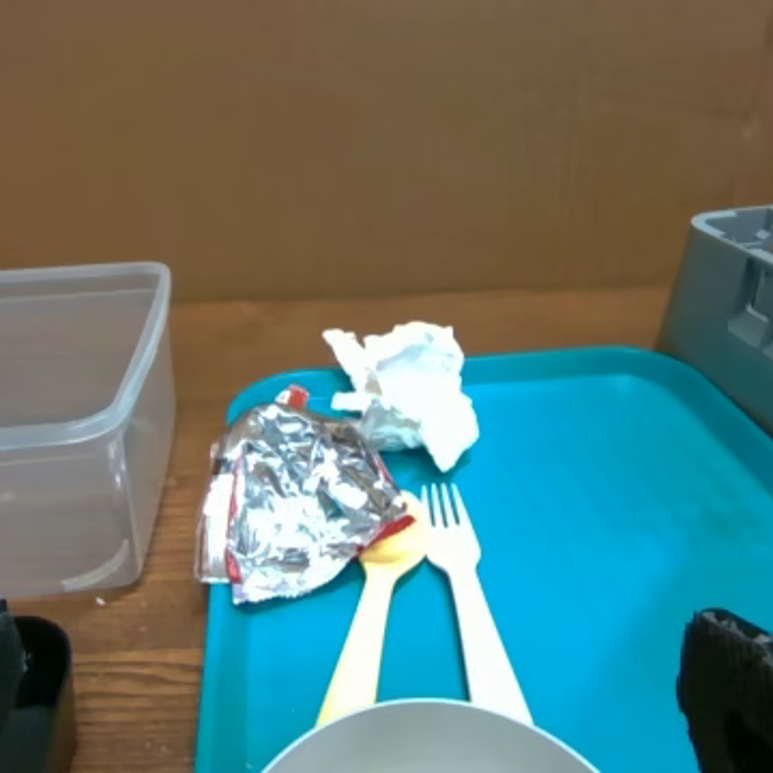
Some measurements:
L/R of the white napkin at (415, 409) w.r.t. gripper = right
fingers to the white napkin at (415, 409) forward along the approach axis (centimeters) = 26
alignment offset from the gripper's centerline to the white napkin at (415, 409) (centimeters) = right: 3, down: 10
